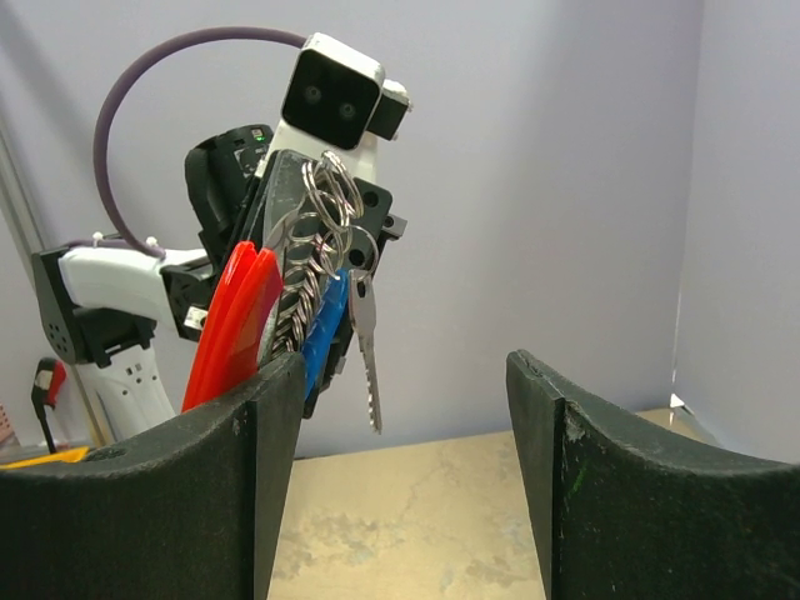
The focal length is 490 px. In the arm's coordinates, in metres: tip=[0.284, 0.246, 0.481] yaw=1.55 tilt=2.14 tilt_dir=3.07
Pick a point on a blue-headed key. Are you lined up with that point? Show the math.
Blue-headed key: at (325, 328)
Spot straight below the gripper: below the picture
Gap right in the picture ≈ -0.032 m
Gap up in the picture ≈ 0.039 m
Picture right, in the arm's axes = (cos(yaw), sin(yaw)) = (cos(1.55), sin(1.55)) = (0.021, 1.000)
Picture up, in the arm's axes = (-sin(yaw), cos(yaw)) = (-1.000, 0.021)
Move = gap right × picture right + gap up × picture up = -0.032 × (0.021, 1.000) + 0.039 × (-1.000, 0.021) = (-0.040, -0.031) m
Target = tip + move = (0.284, 0.246) + (-0.040, -0.031) = (0.244, 0.215) m
Distance to move = √((-0.040)² + (-0.031)²) = 0.051 m
Lined up (within 0.02 m)? 0.051 ≥ 0.02, so no
